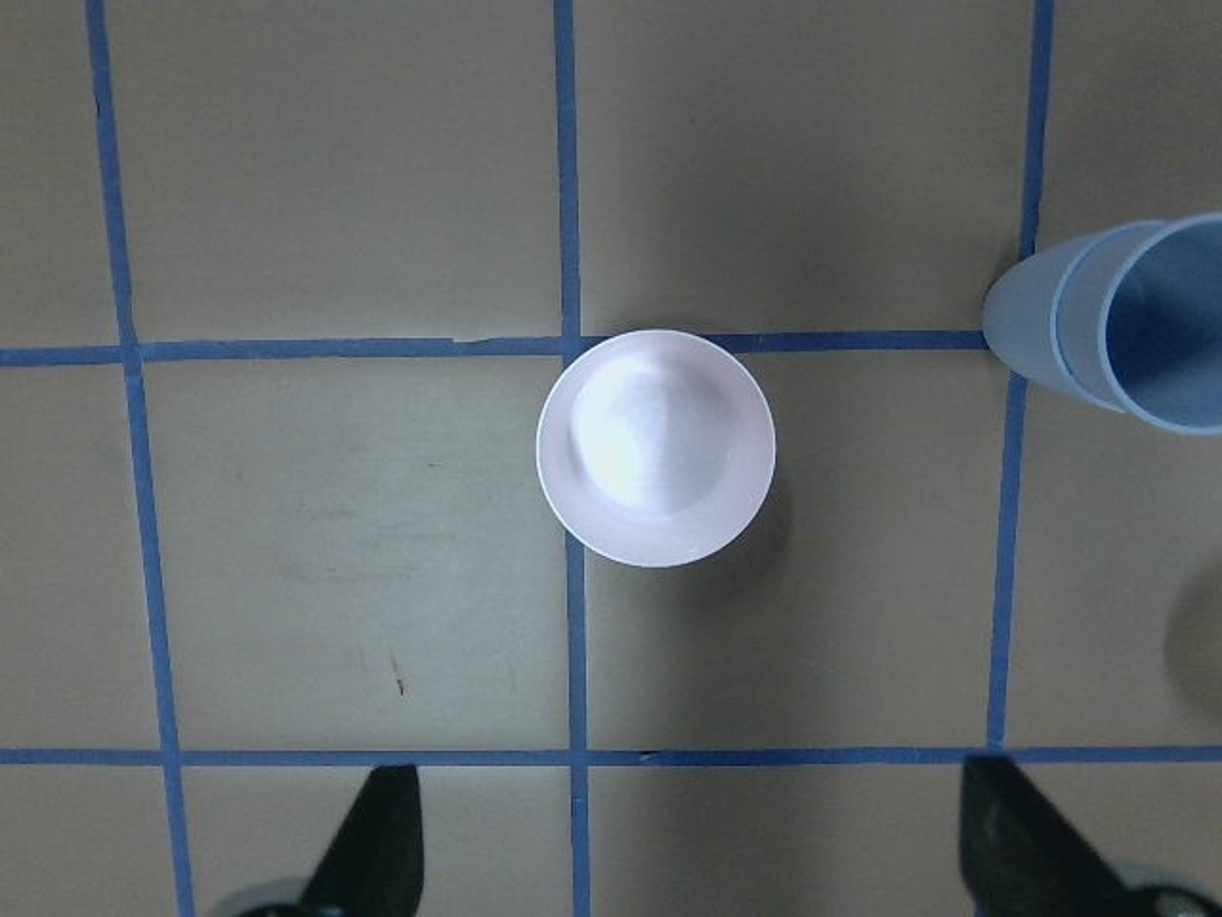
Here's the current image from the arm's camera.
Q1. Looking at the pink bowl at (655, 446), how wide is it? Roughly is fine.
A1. 12cm or so.

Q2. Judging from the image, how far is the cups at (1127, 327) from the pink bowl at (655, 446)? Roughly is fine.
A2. Looks like 24cm.

